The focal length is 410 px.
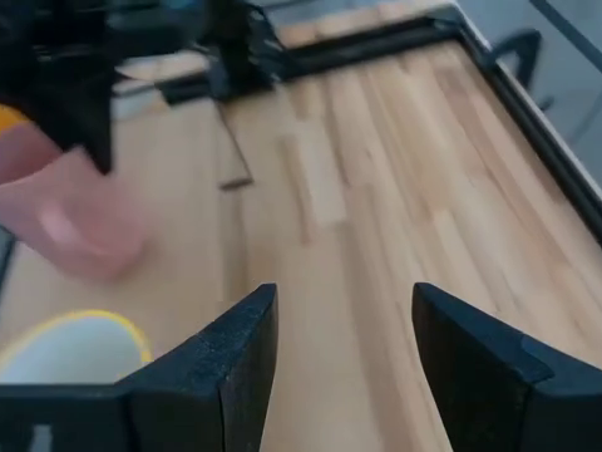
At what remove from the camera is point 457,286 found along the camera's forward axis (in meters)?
0.43

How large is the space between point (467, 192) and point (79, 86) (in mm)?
428

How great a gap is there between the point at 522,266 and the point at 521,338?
0.41 m

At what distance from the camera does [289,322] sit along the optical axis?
0.44 meters

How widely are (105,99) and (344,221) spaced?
12.74 inches

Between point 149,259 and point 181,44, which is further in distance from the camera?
point 149,259

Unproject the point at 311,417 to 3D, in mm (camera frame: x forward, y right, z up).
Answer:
(382, 10, -182)

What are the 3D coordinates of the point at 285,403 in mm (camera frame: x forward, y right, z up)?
(393, -15, -173)

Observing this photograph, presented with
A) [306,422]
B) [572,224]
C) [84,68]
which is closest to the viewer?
[84,68]

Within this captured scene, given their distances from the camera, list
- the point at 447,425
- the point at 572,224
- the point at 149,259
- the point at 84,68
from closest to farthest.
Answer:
1. the point at 447,425
2. the point at 84,68
3. the point at 572,224
4. the point at 149,259

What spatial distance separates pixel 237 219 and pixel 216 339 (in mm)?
474

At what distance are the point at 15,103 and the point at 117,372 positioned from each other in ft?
0.52

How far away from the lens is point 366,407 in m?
0.38

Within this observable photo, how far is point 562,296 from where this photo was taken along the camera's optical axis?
1.327 feet

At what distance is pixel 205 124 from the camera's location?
66.7 cm

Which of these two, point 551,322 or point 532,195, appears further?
point 532,195

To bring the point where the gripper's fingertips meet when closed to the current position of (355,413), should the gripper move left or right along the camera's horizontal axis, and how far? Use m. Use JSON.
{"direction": "right", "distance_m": 0.039}

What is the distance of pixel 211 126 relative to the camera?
66.4 cm

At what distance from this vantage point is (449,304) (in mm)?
89

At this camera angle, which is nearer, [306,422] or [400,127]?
[306,422]

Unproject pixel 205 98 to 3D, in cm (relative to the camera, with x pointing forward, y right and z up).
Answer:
(71.0, -16.6, 22.1)

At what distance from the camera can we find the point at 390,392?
1.252 ft

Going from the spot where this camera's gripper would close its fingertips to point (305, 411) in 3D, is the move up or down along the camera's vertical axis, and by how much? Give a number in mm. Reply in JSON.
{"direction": "down", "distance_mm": 158}

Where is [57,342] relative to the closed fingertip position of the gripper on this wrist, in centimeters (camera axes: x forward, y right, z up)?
(8.6, -13.0, -3.6)

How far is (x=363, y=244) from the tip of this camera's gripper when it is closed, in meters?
0.38

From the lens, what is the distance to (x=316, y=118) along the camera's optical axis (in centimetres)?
62.8
